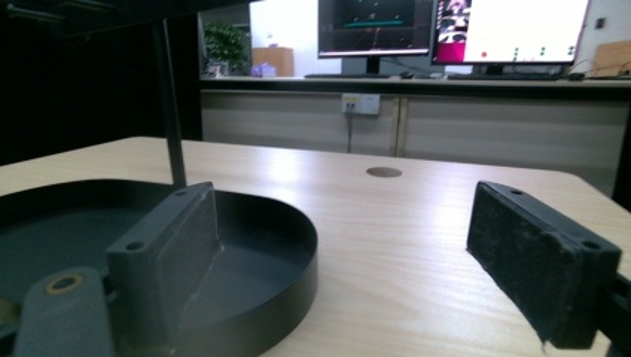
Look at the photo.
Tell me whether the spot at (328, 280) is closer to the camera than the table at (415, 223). yes
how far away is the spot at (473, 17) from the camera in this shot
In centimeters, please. 150.4 centimeters
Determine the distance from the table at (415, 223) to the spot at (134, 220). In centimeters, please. 26.0 centimeters
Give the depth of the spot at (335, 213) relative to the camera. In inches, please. 12.7 inches
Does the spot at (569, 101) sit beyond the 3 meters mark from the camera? no
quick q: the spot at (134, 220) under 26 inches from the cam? yes
